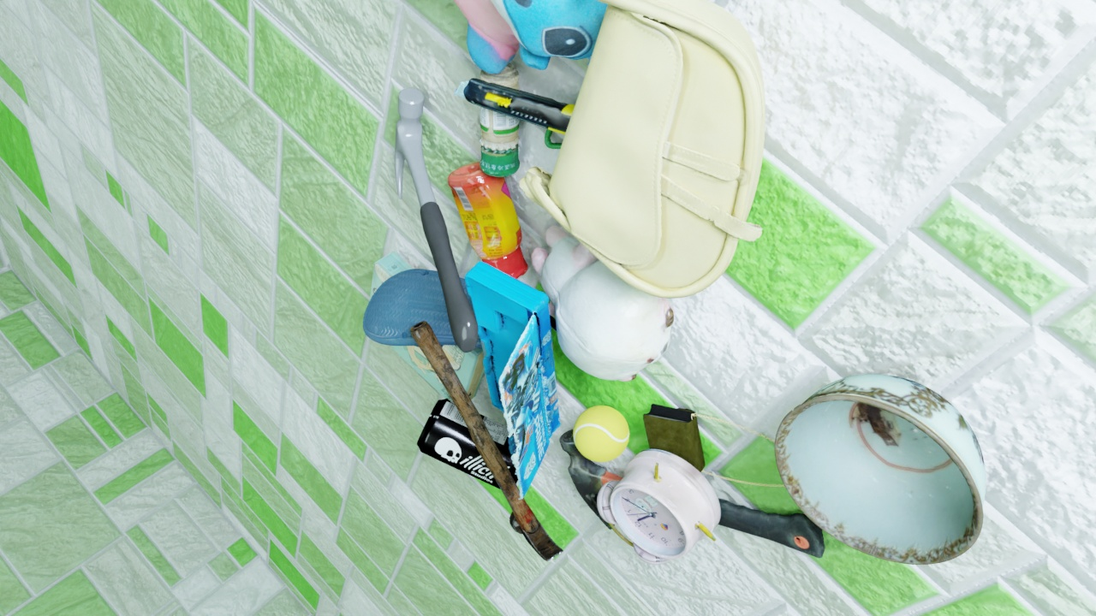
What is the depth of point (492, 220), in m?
0.842
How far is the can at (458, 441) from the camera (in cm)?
106.6
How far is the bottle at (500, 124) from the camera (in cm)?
78.0
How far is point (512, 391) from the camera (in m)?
0.781
